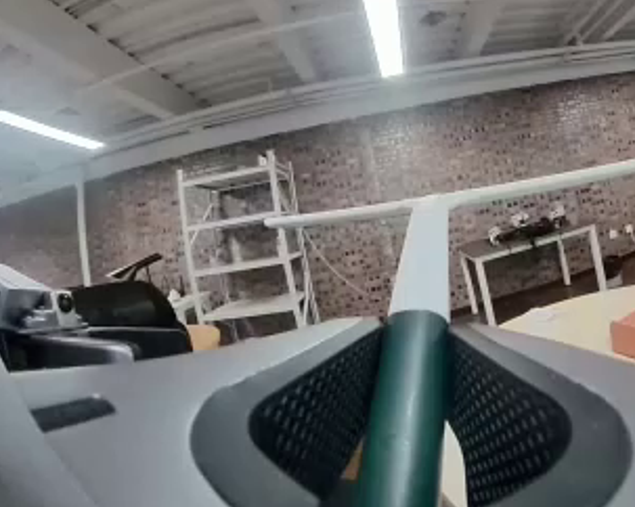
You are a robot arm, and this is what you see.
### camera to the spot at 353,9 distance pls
208.6 cm

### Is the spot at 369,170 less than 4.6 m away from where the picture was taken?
yes

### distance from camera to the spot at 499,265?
302.2 cm

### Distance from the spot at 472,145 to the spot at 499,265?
133.0 cm

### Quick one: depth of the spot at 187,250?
304.3 cm

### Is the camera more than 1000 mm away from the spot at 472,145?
yes

